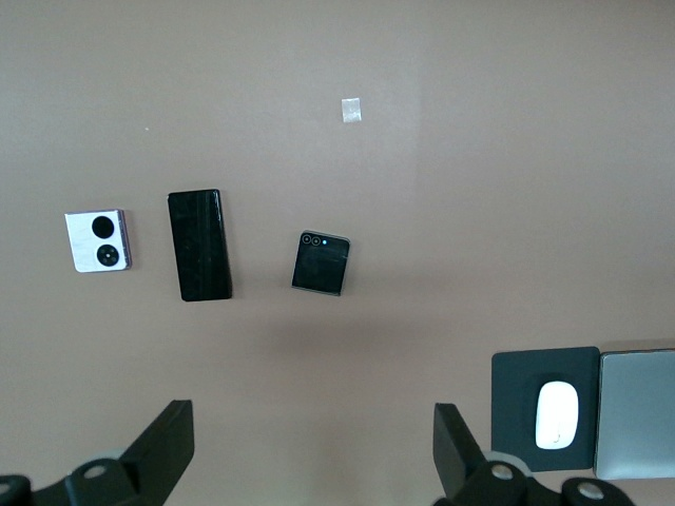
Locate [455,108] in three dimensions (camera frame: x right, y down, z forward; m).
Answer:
(0.153, -0.201, 0.547)

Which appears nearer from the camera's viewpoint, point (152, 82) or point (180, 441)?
point (180, 441)

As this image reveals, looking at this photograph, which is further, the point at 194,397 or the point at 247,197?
the point at 194,397

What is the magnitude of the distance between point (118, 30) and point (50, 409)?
1.865ft

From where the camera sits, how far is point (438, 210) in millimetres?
572

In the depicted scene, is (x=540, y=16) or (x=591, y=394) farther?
(x=591, y=394)

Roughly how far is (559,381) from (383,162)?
42.1 cm

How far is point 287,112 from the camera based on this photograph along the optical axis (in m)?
0.551

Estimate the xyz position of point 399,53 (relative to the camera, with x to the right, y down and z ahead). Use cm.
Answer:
(7.7, -26.9, 53.5)

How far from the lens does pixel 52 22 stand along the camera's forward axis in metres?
0.532

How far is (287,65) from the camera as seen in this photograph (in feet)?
1.769

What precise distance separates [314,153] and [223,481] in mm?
531

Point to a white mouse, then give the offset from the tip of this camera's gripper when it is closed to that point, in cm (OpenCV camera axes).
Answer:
[557, 414], offset (33.7, 17.5, 44.7)

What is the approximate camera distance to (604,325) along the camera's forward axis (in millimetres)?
599

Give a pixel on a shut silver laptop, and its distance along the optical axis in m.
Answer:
(637, 410), 0.612 m

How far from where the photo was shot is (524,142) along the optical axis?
0.554 meters

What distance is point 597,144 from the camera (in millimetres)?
554

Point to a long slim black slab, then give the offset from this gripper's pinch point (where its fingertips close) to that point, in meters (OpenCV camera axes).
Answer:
(200, 245), offset (-0.186, -0.080, 0.408)

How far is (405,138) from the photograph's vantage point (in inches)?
21.85

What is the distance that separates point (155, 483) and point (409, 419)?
562 mm
